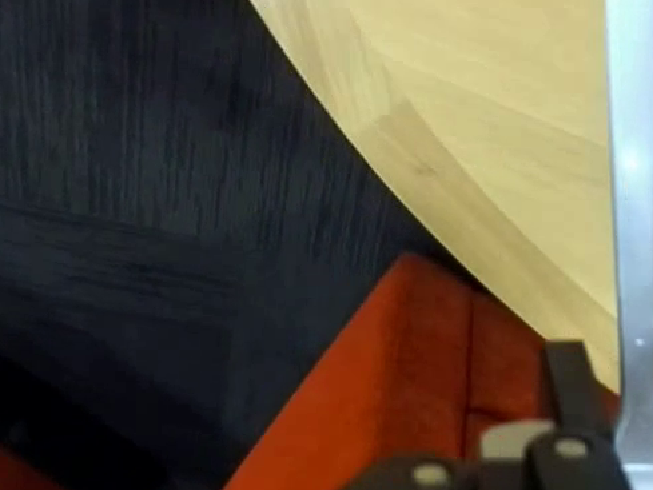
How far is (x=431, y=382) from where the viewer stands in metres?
0.734

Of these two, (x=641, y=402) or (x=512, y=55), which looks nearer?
(x=641, y=402)

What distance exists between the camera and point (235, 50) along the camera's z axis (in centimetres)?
97.6

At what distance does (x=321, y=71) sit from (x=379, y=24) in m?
0.031

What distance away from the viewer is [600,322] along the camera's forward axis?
0.426 m

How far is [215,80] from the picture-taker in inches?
39.15

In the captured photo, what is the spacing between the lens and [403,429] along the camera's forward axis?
0.673 metres

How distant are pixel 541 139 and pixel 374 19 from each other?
0.261 ft

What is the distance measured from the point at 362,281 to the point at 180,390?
0.276 metres

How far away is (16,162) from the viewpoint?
1.066 metres

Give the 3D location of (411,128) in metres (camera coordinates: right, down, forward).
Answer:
(0.034, -0.046, 0.389)

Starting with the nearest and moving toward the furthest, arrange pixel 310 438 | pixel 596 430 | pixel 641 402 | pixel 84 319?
pixel 596 430, pixel 641 402, pixel 310 438, pixel 84 319

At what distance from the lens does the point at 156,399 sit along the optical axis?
1.215 m

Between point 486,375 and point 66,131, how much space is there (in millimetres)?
517

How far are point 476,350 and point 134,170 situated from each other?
1.445 feet

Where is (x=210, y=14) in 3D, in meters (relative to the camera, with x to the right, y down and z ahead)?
(-0.106, -0.217, 0.961)

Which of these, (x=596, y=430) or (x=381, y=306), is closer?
(x=596, y=430)

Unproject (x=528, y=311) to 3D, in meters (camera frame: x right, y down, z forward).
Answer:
(0.090, 0.030, 0.429)

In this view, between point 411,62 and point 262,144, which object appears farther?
point 262,144

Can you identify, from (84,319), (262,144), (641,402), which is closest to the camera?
(641,402)

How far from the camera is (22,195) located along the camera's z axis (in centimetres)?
108.6

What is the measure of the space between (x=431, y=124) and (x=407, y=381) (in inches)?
14.47

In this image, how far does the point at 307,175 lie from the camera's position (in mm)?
1033
